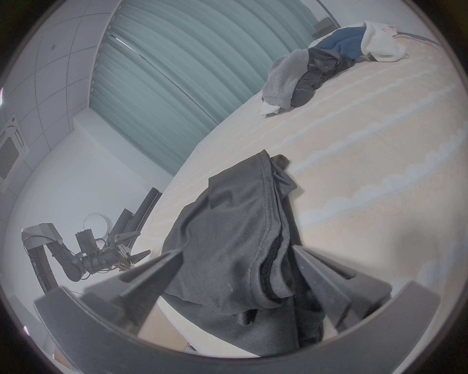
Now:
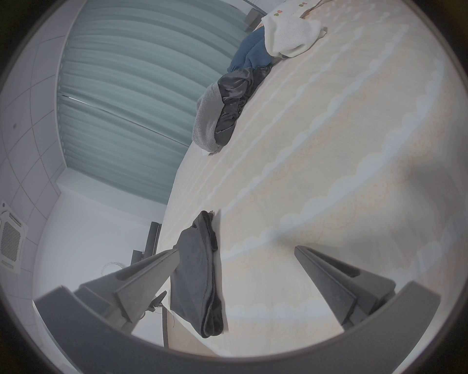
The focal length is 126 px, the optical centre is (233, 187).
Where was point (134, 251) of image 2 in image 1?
[125, 210]
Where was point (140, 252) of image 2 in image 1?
[130, 212]
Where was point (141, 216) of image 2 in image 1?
[144, 178]
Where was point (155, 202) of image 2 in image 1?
[162, 169]
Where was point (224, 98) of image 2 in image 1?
[309, 64]
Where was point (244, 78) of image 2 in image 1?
[334, 57]
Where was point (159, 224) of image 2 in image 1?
[159, 192]
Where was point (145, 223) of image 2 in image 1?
[145, 187]
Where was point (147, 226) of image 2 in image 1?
[146, 190]
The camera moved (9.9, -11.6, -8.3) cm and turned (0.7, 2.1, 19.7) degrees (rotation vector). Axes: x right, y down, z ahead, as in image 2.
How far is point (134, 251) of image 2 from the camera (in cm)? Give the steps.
Match in image 1: (125, 210)
Lens distortion: too large to triangulate
Depth by eye ≈ 174.6 cm
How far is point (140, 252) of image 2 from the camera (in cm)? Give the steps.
Match in image 1: (130, 212)
Lens distortion: too large to triangulate
Depth by eye ≈ 179.6 cm
